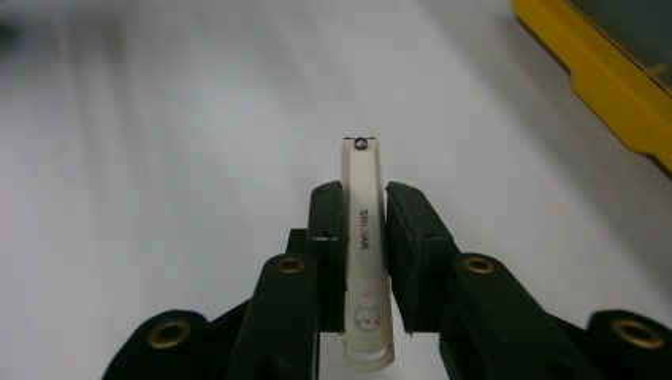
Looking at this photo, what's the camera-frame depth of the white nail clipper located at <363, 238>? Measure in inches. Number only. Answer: 3.2
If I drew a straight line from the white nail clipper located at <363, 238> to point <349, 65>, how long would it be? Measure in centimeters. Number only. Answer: 16.5
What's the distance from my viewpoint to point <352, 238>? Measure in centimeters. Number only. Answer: 8.2
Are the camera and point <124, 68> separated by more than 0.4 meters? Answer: no
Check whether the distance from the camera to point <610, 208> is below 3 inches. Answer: no
